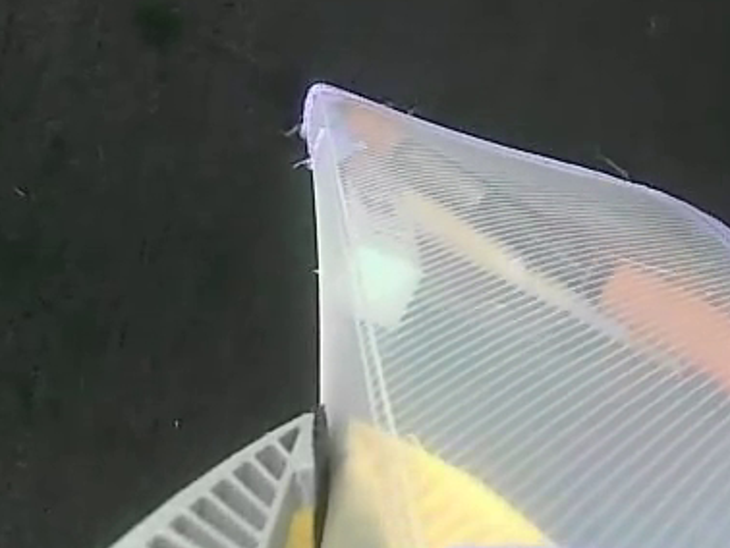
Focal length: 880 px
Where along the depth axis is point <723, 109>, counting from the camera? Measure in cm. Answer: about 27.5 centimetres
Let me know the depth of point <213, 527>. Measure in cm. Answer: about 10.9 centimetres
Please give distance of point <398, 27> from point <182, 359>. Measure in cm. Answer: about 11.7 centimetres
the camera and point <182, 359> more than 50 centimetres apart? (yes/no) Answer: no
